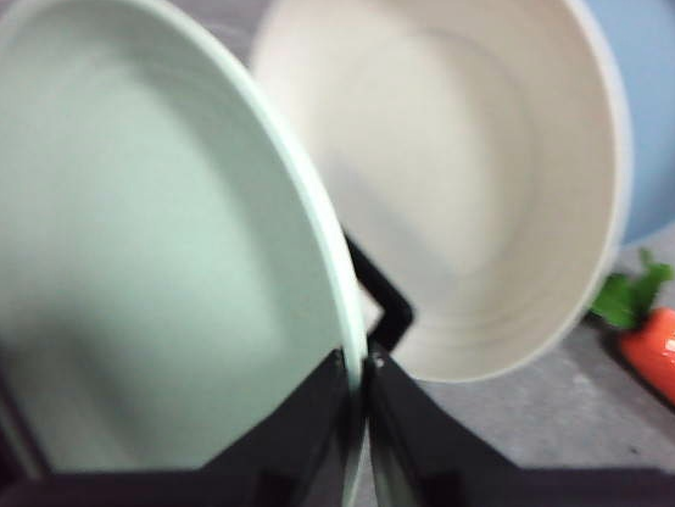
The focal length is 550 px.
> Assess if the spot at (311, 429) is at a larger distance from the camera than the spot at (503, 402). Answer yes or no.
No
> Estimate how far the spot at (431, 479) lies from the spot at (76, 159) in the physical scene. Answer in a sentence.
The distance is about 15.7 cm.
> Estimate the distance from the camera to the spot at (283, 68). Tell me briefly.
Estimated at 28.5 cm.
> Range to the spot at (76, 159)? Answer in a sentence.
It's 17.7 cm away.
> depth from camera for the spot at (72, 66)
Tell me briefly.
16.0 cm or so.
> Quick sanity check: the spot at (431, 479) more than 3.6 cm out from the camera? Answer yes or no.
Yes
